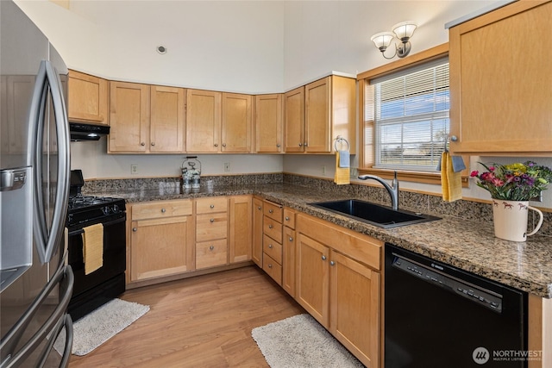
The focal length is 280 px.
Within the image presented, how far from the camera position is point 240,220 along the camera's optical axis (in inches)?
127

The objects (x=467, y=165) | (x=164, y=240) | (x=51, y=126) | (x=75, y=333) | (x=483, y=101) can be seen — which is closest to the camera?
(x=51, y=126)

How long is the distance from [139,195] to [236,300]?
1447 millimetres

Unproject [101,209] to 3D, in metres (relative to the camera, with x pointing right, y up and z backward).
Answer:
(-1.49, -0.22, -2.41)

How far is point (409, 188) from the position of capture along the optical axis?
2.23 m

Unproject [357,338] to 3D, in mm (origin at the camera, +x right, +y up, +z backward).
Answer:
(496, -939, -1721)

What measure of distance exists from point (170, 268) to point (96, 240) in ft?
2.67

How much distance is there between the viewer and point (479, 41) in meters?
1.38

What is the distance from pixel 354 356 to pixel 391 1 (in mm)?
2703

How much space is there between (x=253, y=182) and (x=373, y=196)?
72.8 inches

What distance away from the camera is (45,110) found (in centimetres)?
96

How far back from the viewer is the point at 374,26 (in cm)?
250

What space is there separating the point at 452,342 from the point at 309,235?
3.74ft

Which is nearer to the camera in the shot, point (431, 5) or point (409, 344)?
point (409, 344)

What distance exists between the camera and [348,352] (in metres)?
1.93

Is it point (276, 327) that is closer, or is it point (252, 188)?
point (276, 327)

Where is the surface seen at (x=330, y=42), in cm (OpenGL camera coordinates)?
(59, 153, -305)

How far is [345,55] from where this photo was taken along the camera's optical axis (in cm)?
284

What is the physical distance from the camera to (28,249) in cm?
86

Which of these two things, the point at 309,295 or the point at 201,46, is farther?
the point at 201,46

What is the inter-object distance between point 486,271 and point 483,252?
0.17 meters

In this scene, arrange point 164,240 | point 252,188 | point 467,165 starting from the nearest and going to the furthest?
point 467,165 < point 164,240 < point 252,188

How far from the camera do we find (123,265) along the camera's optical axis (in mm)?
2680
